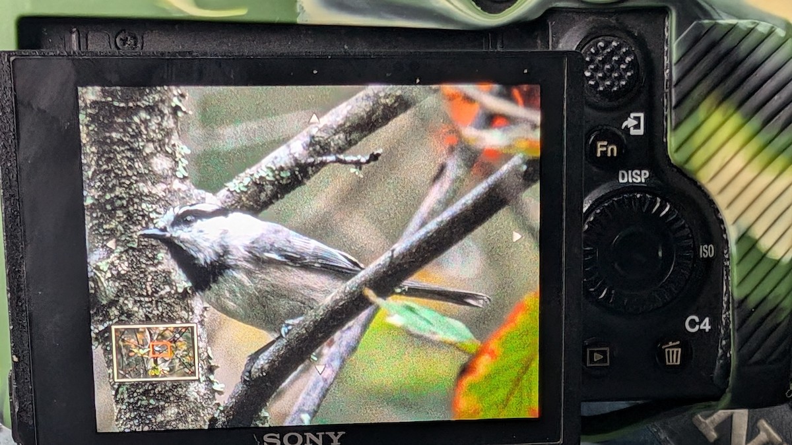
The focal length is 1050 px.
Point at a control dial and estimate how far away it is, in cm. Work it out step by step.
Location: (637, 253)
Opposite edges: (626, 312), (646, 193)
Size in pixels = √((646 − 626)² + (312 − 193)²) = 121 px
Physical size ≈ 1.8 cm
Depth = focal length × physical size / size in pixels = 1050 × 1.8 / 121 = 15.6 cm
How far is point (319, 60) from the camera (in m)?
0.141
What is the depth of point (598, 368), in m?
0.156
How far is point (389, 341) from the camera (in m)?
0.147
